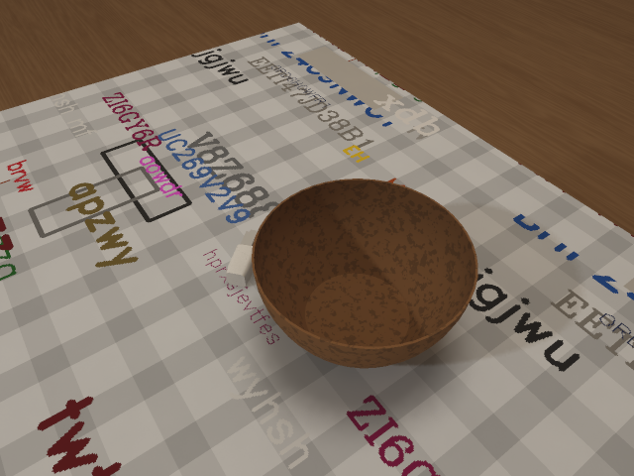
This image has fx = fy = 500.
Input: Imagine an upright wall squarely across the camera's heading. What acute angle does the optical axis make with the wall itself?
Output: 43 deg
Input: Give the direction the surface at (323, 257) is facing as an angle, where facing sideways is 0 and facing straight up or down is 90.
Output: 35 deg
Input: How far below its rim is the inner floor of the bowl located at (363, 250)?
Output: 2.2 in
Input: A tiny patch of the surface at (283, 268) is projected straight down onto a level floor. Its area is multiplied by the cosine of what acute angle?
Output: 61 deg
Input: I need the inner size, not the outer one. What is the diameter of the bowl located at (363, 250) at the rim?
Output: 4.4 in
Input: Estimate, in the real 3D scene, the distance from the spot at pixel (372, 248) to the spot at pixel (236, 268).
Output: 3.4 in
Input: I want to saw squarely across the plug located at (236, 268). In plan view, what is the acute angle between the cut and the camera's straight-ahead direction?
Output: 77 deg
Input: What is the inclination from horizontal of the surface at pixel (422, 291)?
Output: 54 deg
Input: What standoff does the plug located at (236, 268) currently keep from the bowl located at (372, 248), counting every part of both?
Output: 1.1 in
